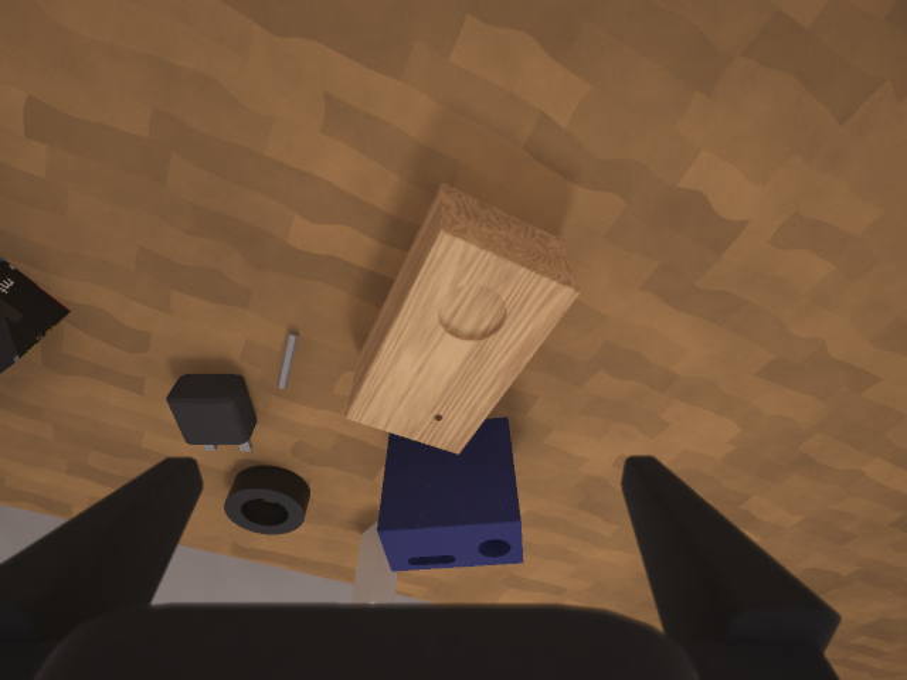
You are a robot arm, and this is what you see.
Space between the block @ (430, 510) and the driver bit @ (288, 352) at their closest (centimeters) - 7 cm
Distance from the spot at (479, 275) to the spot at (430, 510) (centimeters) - 14 cm
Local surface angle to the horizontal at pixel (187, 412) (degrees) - 0 degrees
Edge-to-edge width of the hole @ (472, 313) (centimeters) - 3 cm
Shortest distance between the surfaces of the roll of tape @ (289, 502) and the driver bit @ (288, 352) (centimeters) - 8 cm
